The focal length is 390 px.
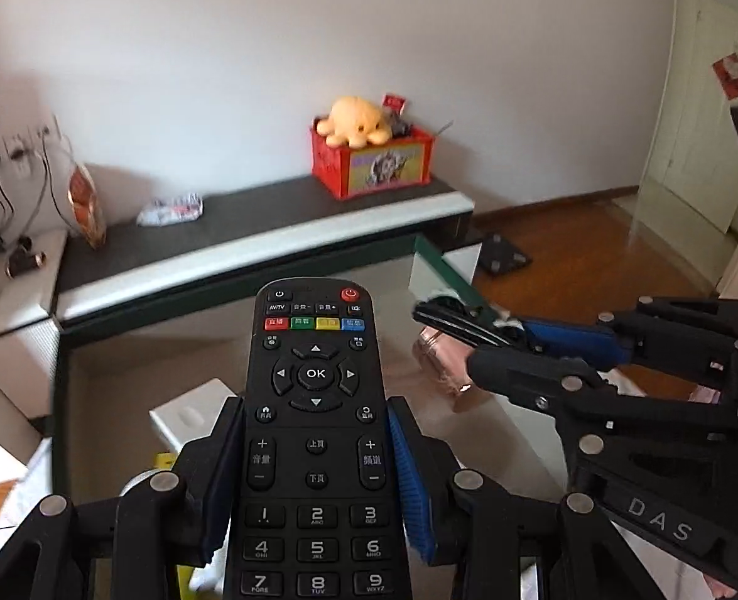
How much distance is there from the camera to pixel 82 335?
0.673ft

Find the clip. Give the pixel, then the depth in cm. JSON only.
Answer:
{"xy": [453, 321], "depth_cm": 14.8}

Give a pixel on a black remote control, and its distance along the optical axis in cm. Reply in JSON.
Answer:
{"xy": [315, 491], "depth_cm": 8.8}

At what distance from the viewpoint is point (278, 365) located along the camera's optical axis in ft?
0.376

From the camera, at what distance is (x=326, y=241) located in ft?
3.074

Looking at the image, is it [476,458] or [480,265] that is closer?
[476,458]

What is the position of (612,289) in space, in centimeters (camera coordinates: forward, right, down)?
(157.9, 116.6, -5.2)

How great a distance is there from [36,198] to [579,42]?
2.286 meters

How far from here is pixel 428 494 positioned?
76 mm

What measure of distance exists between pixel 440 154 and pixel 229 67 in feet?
2.827

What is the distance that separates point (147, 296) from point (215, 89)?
1.968 ft

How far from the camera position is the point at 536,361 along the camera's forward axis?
126 mm

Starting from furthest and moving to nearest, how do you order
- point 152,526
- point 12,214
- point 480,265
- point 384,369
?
point 480,265, point 12,214, point 384,369, point 152,526

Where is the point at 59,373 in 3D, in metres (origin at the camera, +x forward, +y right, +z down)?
(0.181, -0.190, 0.046)

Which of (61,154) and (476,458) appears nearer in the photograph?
(476,458)

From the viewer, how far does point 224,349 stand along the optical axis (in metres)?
0.268

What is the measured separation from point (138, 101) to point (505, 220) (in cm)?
169.5

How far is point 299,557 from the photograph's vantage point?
7.4cm

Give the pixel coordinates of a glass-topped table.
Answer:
[83,347]

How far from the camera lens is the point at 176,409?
0.196 m
